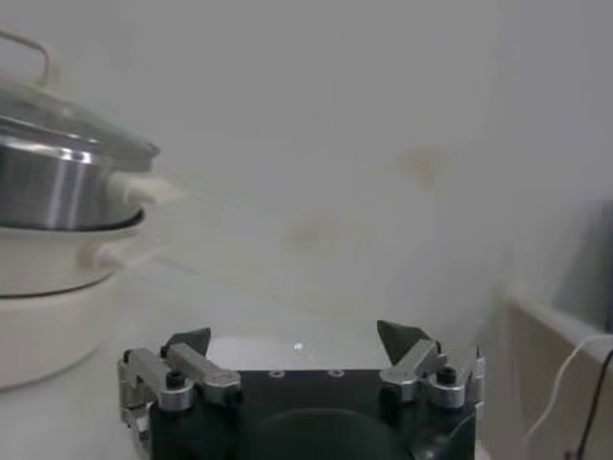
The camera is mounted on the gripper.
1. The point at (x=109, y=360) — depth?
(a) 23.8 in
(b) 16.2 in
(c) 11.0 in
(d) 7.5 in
b
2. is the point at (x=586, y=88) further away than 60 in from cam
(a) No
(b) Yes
a
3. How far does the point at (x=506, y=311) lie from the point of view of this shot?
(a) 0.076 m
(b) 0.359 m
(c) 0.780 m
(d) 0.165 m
c
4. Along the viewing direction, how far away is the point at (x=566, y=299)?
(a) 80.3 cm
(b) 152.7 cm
a
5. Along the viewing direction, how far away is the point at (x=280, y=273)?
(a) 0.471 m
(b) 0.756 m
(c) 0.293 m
b
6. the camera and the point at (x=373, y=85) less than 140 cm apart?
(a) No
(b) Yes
b
